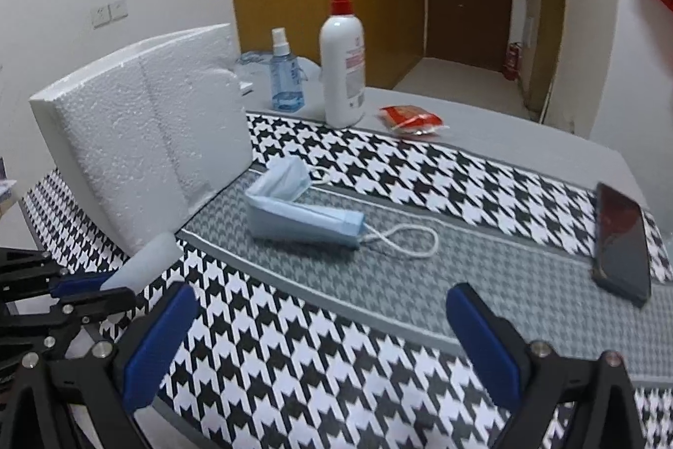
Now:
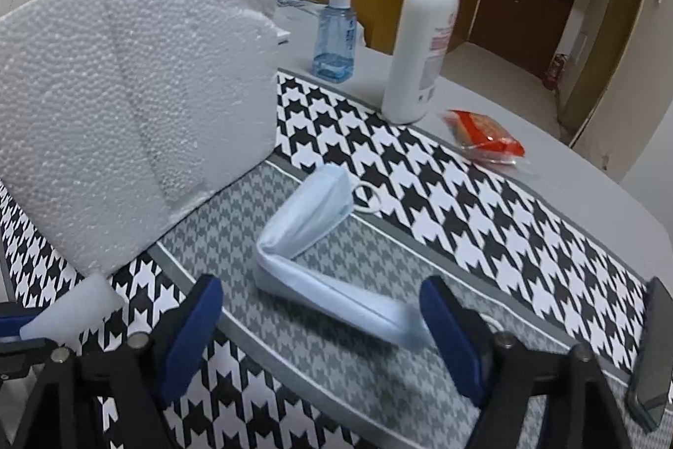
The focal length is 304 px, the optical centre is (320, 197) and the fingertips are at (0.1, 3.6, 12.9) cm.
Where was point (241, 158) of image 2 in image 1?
[230, 165]
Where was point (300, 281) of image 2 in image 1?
[274, 205]
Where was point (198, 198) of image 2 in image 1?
[206, 196]
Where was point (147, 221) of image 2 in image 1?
[174, 209]
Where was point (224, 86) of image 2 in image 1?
[212, 117]
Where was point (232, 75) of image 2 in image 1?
[216, 110]
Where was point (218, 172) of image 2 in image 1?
[217, 176]
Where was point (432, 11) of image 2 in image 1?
[341, 40]
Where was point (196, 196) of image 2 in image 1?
[204, 194]
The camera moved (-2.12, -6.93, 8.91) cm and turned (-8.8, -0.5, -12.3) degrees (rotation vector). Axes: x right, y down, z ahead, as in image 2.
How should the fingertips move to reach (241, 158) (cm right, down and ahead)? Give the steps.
Same point in image 1: (230, 165)
Lens distortion: small
Without the rotation = (230, 165) rotated by (8.8, 0.5, 12.3) degrees = (244, 98)
Parallax in y = 98 − 158 = -60 px
Pixels from centre = 98 − 197 = -99 px
Depth = (focal length × move down − pixels from centre × move ahead) ÷ parallax = (304 × (-6.93) − (-99) × 8.91) ÷ (-60) = (-2106.72 − (-882.09)) ÷ (-60) = -1224.63 ÷ (-60) = 20.4 cm
Right of the camera = (x − centre x) × depth ÷ focal length = (241 − 320) × 20.4 ÷ 304 = -5.3 cm
Down from the camera = (y − centre y) × depth ÷ focal length = (158 − 197) × 20.4 ÷ 304 = -2.6 cm
From the fingertips = (right, down, depth) − fingertips = (-5.3, -2.6, 20.4) − (0.1, 3.6, 12.9) = (-5.4, -6.2, 7.5) cm
Between the fingers? no
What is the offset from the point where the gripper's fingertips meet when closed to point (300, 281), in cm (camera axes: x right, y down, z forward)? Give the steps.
Same point in image 1: (274, 205)
Lens distortion: small
Without the rotation = (274, 205) rotated by (8.8, 0.5, 12.3) degrees = (281, 149)
Parallax in y = 149 − 281 = -132 px
Pixels from centre = 149 − 197 = -48 px
Depth = (focal length × move down − pixels from centre × move ahead) ÷ parallax = (304 × (-6.93) − (-48) × 8.91) ÷ (-132) = (-2106.72 − (-427.68)) ÷ (-132) = -1679.04 ÷ (-132) = 12.7 cm
Right of the camera = (x − centre x) × depth ÷ focal length = (300 − 320) × 12.7 ÷ 304 = -0.8 cm
Down from the camera = (y − centre y) × depth ÷ focal length = (281 − 197) × 12.7 ÷ 304 = 3.5 cm
From the fingertips = (right, down, depth) − fingertips = (-0.8, 3.5, 12.7) − (0.1, 3.6, 12.9) = (-0.9, -0.1, -0.2) cm
Between the fingers? yes
